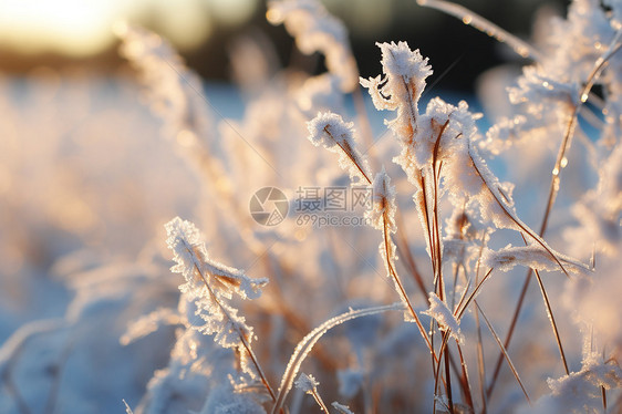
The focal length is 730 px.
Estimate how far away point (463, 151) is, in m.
0.222
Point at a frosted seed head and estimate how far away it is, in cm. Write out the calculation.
Pixel: (340, 143)
Endpoints: (317, 116), (370, 182)
Apparent size = sqrt((370 - 317)^2 + (182 - 116)^2) = 85 px
Physical size ≈ 2.6 cm
Depth = focal length * physical size / apparent size = 730 * 2.6 / 85 = 22.3 cm
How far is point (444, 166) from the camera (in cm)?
22.8
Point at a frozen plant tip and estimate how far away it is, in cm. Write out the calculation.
Pixel: (216, 295)
Endpoints: (174, 219), (271, 396)
Apparent size = sqrt((271 - 174)^2 + (396 - 219)^2) = 202 px
Physical size ≈ 6.5 cm
Depth = focal length * physical size / apparent size = 730 * 6.5 / 202 = 23.5 cm
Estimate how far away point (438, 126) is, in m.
0.218
